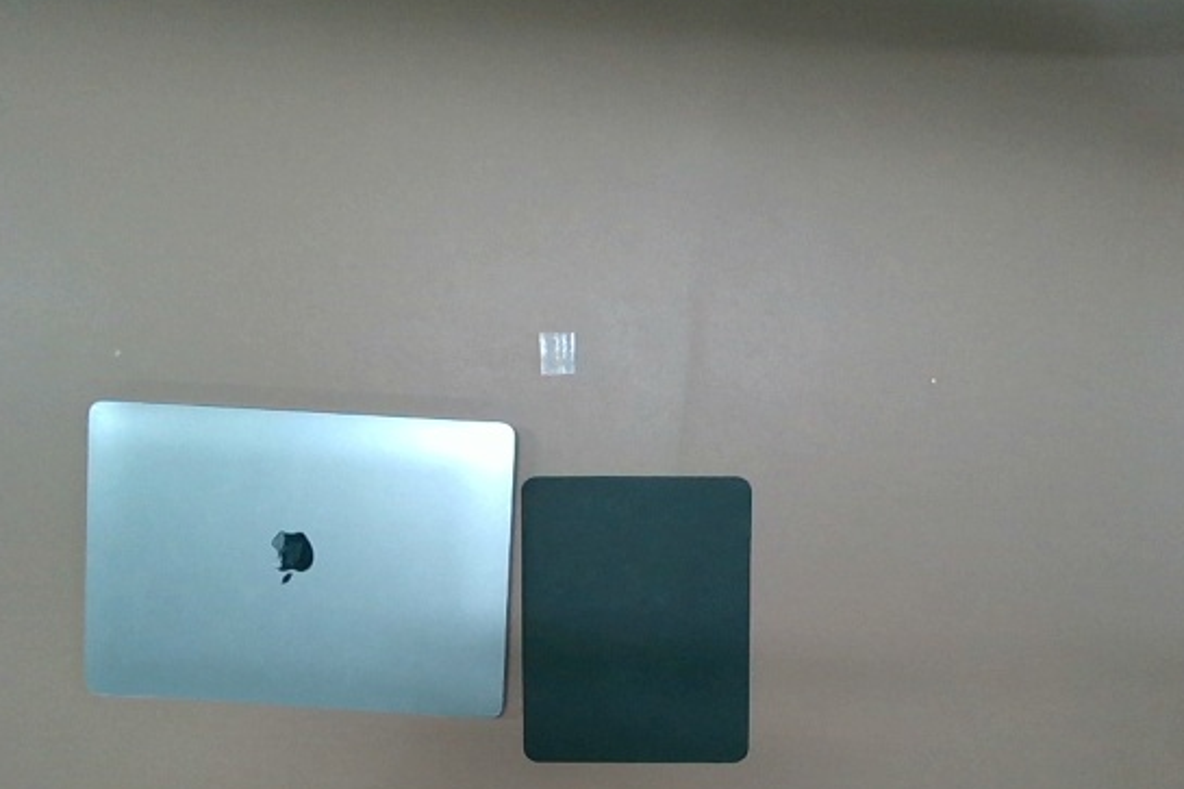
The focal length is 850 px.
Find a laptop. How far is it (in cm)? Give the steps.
Location: (287, 559)
Endpoints: (86, 547), (509, 570)
Size in the image = sqrt((509 - 86)**2 + (570 - 547)**2) = 424 px
Physical size ~ 30.2 cm
Depth = focal length * physical size / size in the image = 850 * 30.2 / 424 = 60.5 cm
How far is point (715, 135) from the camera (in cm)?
56.8
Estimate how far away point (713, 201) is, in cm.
57.3
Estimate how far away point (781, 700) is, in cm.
60.9
